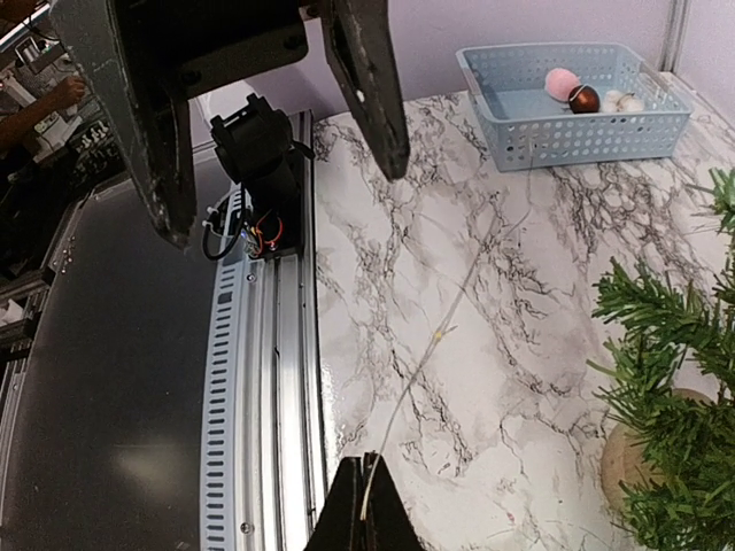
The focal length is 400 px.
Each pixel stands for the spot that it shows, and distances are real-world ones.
direct distance the spot at (31, 183)–the spot at (51, 488) - 134in
nearer item, the spot at (51, 488) vs the spot at (31, 183) - the spot at (51, 488)
depth of the spot at (662, 393) - 5in
the spot at (111, 146) depth estimate - 30in
the spot at (108, 103) depth - 3in
sensor-to-spot at (423, 24) distance - 21in
Euclidean distance the spot at (423, 24) to the spot at (111, 146) - 28in
viewer distance to the spot at (487, 372) - 13in
